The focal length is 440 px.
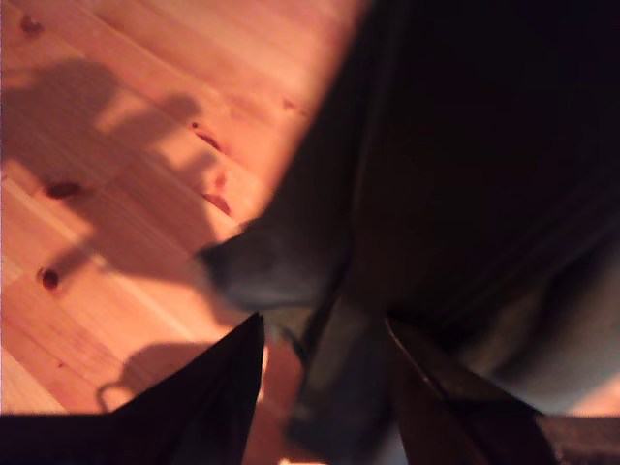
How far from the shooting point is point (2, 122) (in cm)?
42.3

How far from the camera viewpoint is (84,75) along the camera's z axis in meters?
0.460

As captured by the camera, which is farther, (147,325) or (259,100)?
(259,100)

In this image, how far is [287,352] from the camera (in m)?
0.342

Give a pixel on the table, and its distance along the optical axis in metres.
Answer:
(117, 195), 0.397 metres

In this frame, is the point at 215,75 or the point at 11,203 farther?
the point at 215,75

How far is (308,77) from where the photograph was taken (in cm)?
48.3

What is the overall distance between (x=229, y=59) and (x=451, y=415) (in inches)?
18.85

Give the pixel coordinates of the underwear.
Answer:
(466, 145)

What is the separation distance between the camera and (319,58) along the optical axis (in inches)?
19.62

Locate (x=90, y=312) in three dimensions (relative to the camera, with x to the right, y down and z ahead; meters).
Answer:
(-0.176, 0.063, 0.347)

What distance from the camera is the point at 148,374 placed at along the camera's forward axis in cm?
32.8

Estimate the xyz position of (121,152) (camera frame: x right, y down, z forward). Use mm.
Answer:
(-184, -76, 419)

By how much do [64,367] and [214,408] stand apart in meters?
0.297

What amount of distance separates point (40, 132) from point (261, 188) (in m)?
0.218

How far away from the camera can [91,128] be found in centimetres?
42.9

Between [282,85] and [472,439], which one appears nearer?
[472,439]

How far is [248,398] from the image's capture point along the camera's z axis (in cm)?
11.2

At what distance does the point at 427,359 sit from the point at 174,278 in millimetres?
301
